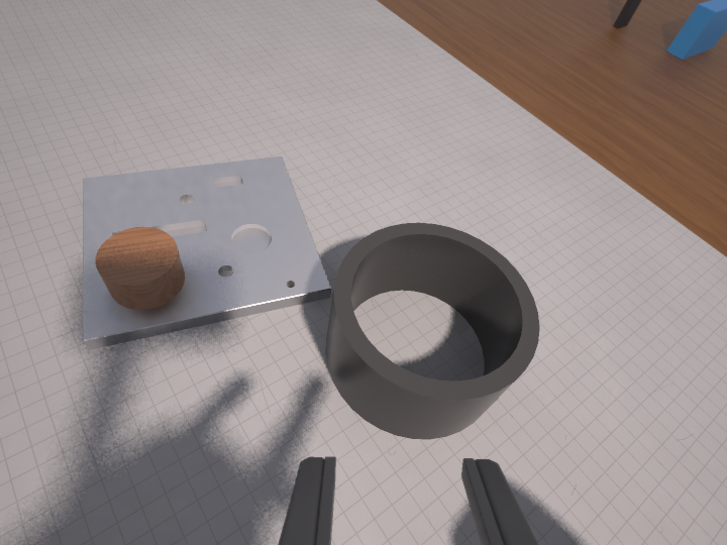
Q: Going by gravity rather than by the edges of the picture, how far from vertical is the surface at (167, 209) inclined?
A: 90°
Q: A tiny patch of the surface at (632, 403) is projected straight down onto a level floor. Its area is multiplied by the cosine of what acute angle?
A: 0°
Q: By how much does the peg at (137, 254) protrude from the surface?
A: 0.020 m
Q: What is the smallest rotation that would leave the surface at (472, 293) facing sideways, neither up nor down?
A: 0°
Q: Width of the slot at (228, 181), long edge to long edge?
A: 0.008 m
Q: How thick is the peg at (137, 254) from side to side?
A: 0.036 m
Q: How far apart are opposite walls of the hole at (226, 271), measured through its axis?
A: 0.008 m
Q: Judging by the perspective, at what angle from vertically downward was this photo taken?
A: 38°
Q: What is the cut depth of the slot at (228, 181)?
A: 0.004 m
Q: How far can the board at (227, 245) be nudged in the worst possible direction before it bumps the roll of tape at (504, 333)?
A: 0.007 m
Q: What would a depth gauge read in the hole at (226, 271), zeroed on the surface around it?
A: 0.005 m
